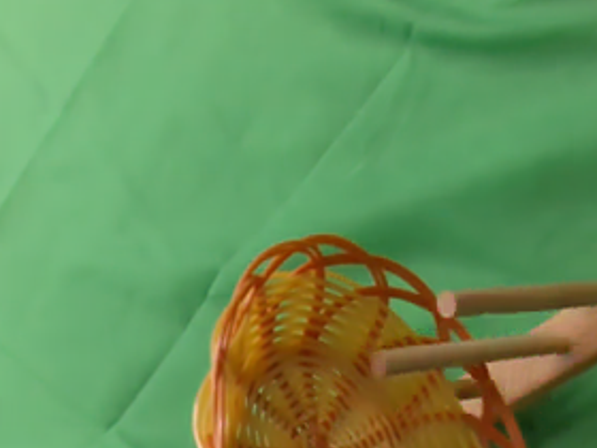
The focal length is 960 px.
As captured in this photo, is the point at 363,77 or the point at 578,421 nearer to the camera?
the point at 578,421

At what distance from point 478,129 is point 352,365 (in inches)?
8.88

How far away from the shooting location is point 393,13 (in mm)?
488

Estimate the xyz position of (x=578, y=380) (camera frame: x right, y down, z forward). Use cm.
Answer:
(12.0, 6.7, 41.9)

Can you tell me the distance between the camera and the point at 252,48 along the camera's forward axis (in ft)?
1.769

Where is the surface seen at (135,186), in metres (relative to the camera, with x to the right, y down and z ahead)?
(-0.100, -0.023, 0.585)

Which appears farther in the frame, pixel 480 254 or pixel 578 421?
pixel 480 254

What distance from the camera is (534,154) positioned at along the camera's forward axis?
43.9cm

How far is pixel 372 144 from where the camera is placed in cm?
48.9

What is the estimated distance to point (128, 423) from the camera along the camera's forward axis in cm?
57.3

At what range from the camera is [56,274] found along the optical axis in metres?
0.621

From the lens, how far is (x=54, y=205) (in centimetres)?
62.7

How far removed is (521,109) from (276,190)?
5.52 inches

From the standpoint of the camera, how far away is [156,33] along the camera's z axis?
58.3cm

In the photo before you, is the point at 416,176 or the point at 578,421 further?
the point at 416,176

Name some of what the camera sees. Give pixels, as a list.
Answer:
- woven basket (344, 408)

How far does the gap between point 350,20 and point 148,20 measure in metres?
0.148

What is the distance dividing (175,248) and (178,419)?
0.326ft
